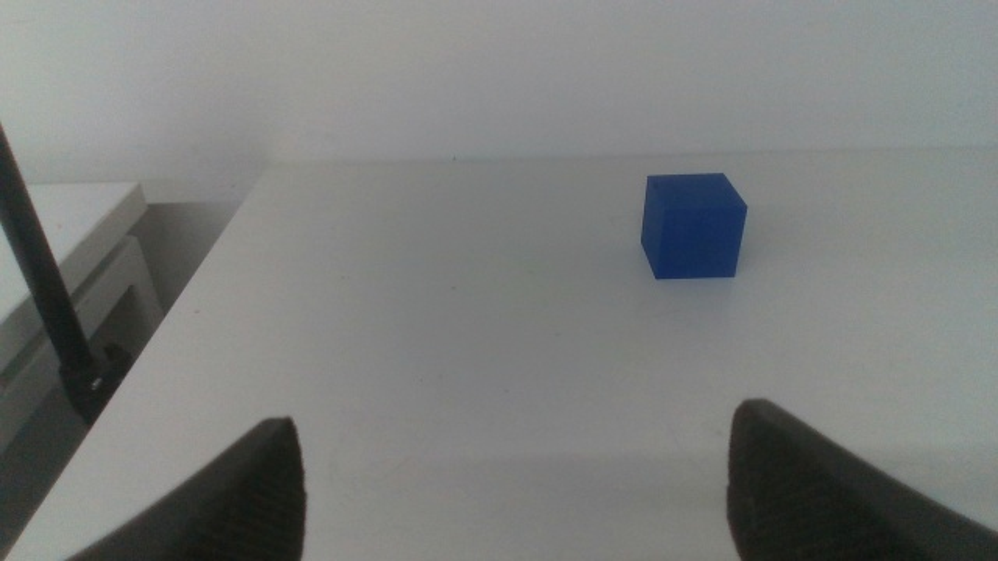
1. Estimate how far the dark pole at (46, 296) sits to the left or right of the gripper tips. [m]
left by 0.284
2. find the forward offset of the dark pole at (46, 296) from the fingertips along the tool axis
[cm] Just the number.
30.8
